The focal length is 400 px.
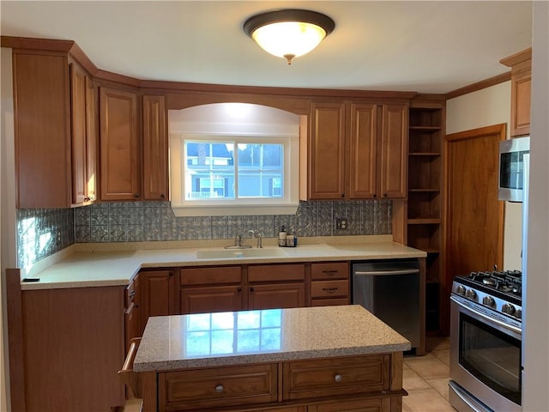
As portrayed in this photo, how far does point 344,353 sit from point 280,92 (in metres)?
2.61

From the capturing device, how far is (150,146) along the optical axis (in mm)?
3377

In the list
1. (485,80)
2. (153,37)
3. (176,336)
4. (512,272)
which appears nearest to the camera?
(176,336)

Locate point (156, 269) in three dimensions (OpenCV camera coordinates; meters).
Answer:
(-0.92, 0.50, 3.11)

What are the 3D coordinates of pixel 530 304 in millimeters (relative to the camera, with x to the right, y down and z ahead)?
(395, 151, 615)

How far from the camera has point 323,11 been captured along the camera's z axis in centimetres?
196

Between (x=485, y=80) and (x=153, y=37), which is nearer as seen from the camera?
(x=153, y=37)

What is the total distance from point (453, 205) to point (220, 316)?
288 centimetres

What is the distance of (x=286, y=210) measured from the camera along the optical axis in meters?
3.92

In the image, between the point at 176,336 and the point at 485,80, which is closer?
the point at 176,336

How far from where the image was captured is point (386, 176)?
375 cm

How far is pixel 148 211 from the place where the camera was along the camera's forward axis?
3688 millimetres

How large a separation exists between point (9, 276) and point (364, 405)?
210 centimetres

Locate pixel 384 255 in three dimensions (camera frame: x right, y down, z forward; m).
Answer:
(0.95, 0.42, 3.43)

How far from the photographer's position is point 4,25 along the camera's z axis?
211 cm

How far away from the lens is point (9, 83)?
7.71 feet

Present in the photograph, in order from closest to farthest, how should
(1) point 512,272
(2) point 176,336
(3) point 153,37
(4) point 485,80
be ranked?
(2) point 176,336
(3) point 153,37
(1) point 512,272
(4) point 485,80

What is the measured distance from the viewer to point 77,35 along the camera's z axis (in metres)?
2.28

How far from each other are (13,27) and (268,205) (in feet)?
7.81

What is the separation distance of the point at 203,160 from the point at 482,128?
8.16ft

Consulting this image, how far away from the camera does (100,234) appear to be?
3.58m

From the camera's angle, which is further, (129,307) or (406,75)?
(406,75)

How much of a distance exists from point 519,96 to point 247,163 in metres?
2.27
